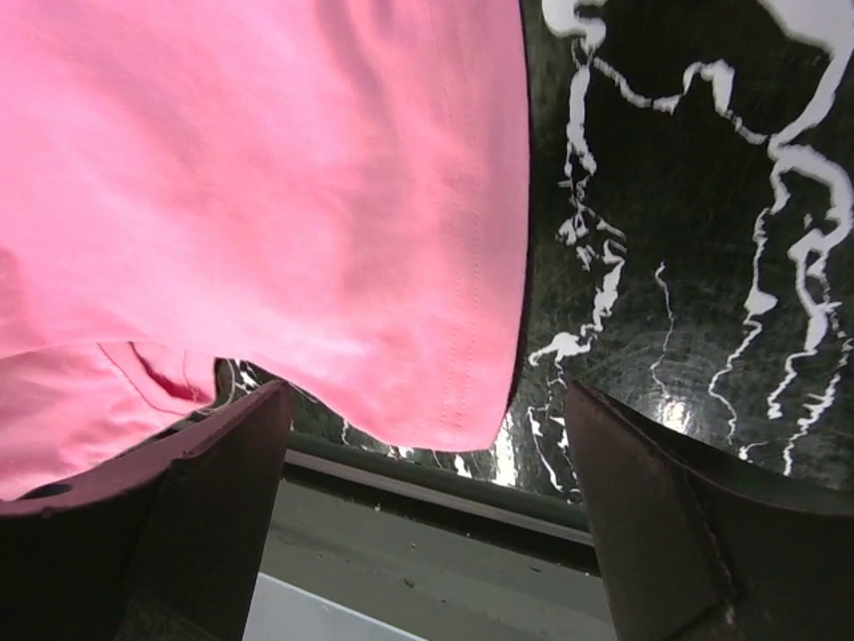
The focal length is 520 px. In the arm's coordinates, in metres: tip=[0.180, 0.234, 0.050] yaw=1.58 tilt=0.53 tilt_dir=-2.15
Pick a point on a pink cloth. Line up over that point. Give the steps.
Pink cloth: at (280, 186)
Spot straight below the gripper: (475, 327)
Error right in the picture ≈ -0.067 m
Error up in the picture ≈ 0.042 m
Picture right, in the arm's axes = (cos(yaw), sin(yaw)) = (cos(1.58), sin(1.58)) = (-0.009, 1.000)
Picture up, in the arm's axes = (-sin(yaw), cos(yaw)) = (-1.000, -0.009)
Move = error right · picture right + error up · picture up = -0.067 · (-0.009, 1.000) + 0.042 · (-1.000, -0.009) = (-0.041, -0.067) m
Goal = tip + move = (0.180, 0.234) + (-0.041, -0.067) = (0.139, 0.167) m
Distance to move = √((-0.041)² + (-0.067)²) = 0.079 m
Lined up to begin with (within 0.02 m)? 0.079 ≥ 0.02, so no
